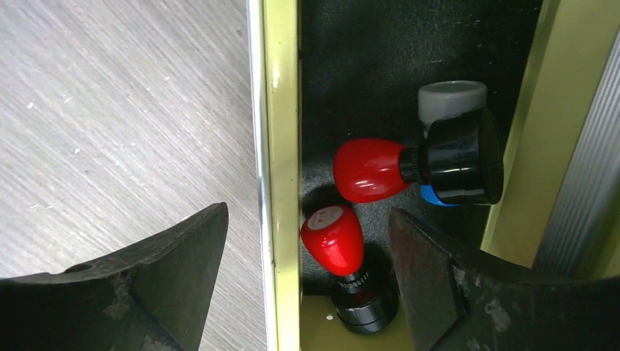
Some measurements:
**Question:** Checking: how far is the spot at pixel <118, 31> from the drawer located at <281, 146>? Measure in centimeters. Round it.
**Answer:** 13

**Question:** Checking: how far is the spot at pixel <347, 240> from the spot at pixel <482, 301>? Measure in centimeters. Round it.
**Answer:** 11

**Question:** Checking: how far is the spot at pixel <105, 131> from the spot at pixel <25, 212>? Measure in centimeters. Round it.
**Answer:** 9

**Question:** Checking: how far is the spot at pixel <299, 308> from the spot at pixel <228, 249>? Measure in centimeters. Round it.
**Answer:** 9

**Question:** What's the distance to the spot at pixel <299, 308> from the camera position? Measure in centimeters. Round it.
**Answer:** 17

